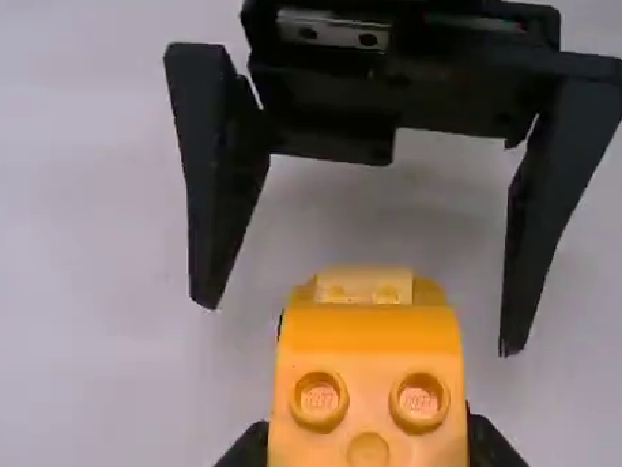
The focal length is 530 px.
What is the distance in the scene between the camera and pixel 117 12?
404mm

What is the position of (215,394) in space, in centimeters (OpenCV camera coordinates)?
(-3.6, 6.1, 20.3)

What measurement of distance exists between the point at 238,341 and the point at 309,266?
4.4 centimetres

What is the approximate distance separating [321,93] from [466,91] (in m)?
0.053

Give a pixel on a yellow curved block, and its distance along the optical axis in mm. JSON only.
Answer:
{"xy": [369, 428], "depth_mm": 86}

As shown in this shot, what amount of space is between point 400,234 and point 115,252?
0.133 metres

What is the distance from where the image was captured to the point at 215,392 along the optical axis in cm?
20.3

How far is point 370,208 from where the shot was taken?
0.250 m

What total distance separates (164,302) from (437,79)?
0.146m

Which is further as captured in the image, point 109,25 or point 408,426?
point 109,25

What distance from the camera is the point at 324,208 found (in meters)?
0.254

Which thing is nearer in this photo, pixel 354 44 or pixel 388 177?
pixel 354 44

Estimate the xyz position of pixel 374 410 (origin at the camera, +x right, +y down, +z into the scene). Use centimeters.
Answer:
(1.1, 2.9, 8.7)

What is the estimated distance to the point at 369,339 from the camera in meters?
0.093

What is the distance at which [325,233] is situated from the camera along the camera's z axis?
244 mm

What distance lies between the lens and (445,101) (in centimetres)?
17.4

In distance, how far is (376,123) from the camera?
0.658 ft

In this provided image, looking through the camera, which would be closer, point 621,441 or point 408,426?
point 408,426
